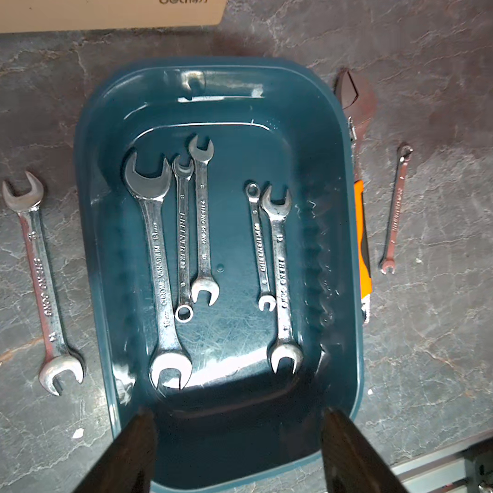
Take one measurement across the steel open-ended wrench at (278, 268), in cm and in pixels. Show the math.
Actual size: about 12.1 cm
Endpoints: (274, 203), (285, 357)
Size in the image = sqrt((285 - 274)^2 + (357 - 203)^2) = 154 px
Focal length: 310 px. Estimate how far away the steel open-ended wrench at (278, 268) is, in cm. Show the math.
Depth = focal length * actual size / size in the image = 310 * 12.1 / 154 = 24.4 cm
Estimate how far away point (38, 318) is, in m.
0.227
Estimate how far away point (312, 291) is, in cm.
25.9
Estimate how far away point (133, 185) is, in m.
0.226
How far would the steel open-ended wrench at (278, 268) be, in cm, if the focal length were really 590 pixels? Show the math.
Depth = focal length * actual size / size in the image = 590 * 12.1 / 154 = 46.4 cm
